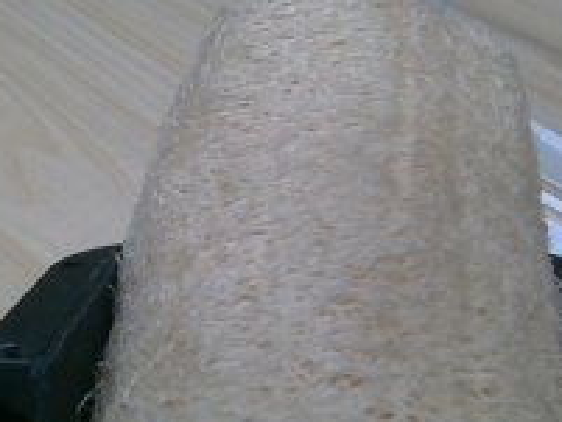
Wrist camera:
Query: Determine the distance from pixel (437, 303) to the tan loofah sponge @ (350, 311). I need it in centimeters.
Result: Best guess: 1.0 centimeters.
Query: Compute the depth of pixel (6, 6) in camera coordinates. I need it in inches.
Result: 10.7 inches, roughly.
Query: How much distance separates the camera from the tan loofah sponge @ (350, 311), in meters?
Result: Somewhere near 0.064 meters.
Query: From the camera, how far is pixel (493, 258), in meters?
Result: About 0.073 meters.
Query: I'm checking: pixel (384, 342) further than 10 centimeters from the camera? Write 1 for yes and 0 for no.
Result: 0
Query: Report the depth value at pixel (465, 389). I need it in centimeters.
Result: Depth: 6.1 centimeters.
